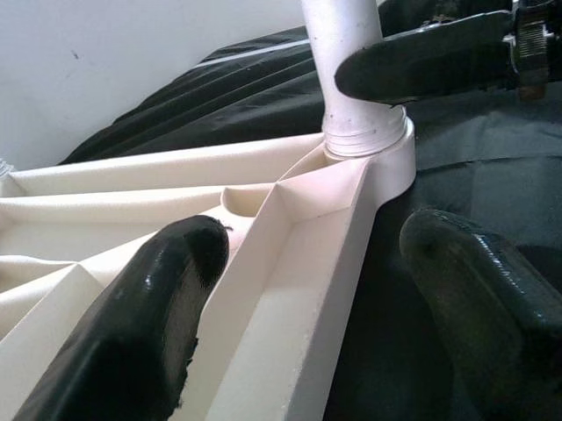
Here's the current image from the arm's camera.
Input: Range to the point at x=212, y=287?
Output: I'd estimate 3.8 inches.
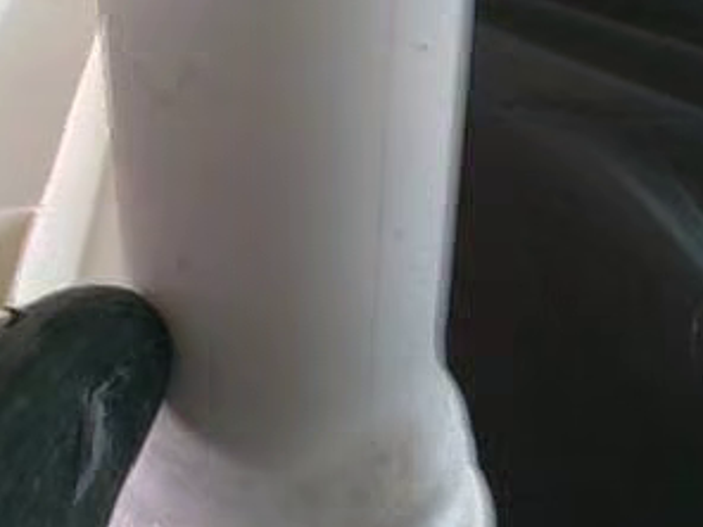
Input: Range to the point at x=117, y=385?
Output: I'd estimate 3.4 inches.
